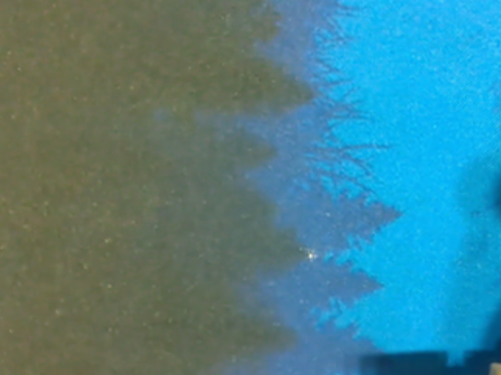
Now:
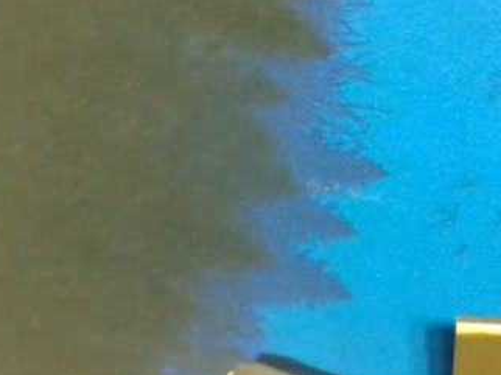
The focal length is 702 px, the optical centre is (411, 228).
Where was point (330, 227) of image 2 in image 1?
[352, 285]
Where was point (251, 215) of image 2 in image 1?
[260, 291]
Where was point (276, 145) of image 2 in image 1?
[273, 208]
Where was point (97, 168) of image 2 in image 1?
[74, 277]
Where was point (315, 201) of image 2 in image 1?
[328, 260]
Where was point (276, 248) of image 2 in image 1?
[295, 321]
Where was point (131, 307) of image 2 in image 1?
out of view
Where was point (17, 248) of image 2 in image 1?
out of view
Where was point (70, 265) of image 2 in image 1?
out of view
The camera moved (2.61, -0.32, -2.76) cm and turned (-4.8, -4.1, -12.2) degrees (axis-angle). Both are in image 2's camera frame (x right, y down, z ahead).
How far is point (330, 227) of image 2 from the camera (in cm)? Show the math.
Match in image 1: (352, 285)
Lens distortion: small
Corrected for the turn = (352, 285) rotated by (4.8, 4.1, 12.2) degrees = (398, 218)
Shift in x = 398 - 330 = 68 px
Pixels from centre = 398 - 411 = -13 px
Depth = (focal length × move right - pixels from centre × move ahead) / shift = (702 × 2.61 - (-13) × (-2.76)) / 68 = (1832.22 - 35.88) / 68 = 1796.34 / 68 = 26.4 cm
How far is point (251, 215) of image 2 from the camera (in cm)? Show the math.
Match in image 1: (260, 291)
Lens distortion: small
Corrected for the turn = (260, 291) rotated by (4.8, 4.1, 12.2) degrees = (308, 204)
Shift in x = 308 - 251 = 57 px
Pixels from centre = 308 - 411 = -103 px
Depth = (focal length × move right - pixels from centre × move ahead) / shift = (702 × 2.61 - (-103) × (-2.76)) / 57 = (1832.22 - 284.28) / 57 = 1547.94 / 57 = 27.2 cm
